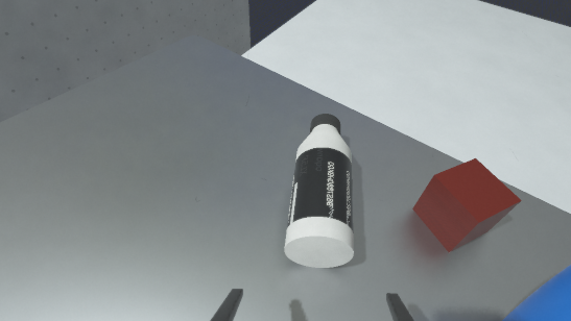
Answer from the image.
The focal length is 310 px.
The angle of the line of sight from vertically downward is 43 degrees.
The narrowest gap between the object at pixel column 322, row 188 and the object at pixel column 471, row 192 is 62mm.
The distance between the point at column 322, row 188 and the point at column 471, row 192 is 118mm.
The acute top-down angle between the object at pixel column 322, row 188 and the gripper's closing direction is 88 degrees.
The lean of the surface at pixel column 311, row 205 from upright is 68 degrees.
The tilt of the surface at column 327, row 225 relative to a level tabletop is 5 degrees.
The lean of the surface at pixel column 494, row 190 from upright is 90 degrees.
